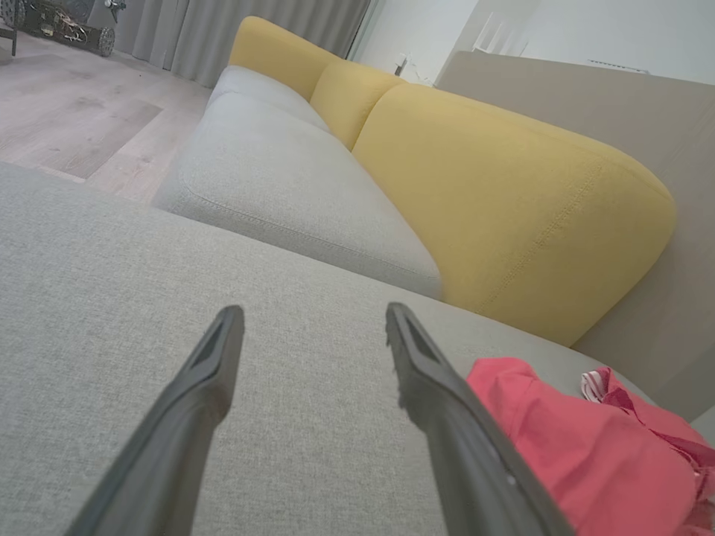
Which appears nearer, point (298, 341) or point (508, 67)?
point (298, 341)

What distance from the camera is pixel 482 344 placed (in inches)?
17.83

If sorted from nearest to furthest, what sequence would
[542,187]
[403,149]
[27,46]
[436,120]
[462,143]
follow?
[542,187]
[462,143]
[436,120]
[403,149]
[27,46]

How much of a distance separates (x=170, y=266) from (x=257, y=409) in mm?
150

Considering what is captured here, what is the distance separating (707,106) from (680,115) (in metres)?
0.050

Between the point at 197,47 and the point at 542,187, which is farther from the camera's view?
the point at 197,47

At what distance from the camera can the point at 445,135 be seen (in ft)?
3.302

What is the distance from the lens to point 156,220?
360 mm

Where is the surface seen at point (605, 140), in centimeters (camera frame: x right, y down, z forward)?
(60.8, -31.5, 97.1)

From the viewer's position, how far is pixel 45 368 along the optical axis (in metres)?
0.171

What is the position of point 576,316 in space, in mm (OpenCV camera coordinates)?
(441, 99, 785)

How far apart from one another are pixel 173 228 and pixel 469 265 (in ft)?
1.935

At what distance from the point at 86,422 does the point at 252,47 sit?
285.9 cm

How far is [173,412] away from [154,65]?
3768 mm

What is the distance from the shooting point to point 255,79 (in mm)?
2011

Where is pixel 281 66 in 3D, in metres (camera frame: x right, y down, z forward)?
(-0.520, -1.389, 2.505)

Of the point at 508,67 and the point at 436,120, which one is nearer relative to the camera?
the point at 436,120

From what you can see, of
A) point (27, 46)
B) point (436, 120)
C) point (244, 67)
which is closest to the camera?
point (436, 120)

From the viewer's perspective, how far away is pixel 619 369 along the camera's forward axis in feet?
2.568

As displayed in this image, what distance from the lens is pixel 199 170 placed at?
0.592 m

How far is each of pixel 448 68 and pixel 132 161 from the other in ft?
4.701

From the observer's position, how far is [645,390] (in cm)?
73.8

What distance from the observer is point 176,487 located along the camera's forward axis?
0.172 feet
